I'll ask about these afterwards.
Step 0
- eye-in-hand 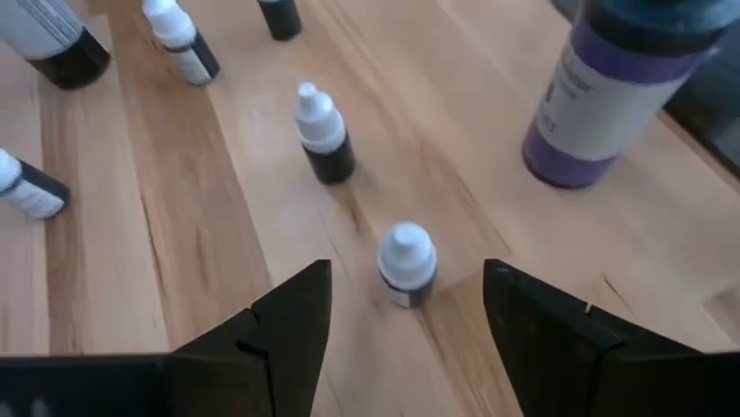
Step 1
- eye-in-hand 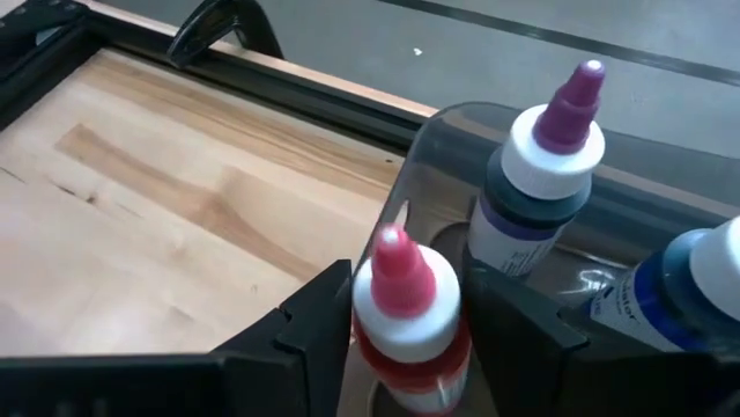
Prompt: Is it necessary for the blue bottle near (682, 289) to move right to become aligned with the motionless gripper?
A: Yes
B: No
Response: B

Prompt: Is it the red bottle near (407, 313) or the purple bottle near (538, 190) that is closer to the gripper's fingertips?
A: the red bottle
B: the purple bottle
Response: A

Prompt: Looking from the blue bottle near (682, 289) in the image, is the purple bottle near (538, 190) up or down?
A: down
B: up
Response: B

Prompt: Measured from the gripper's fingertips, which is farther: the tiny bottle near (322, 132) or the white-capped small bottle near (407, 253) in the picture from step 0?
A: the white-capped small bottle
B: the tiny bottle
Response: B

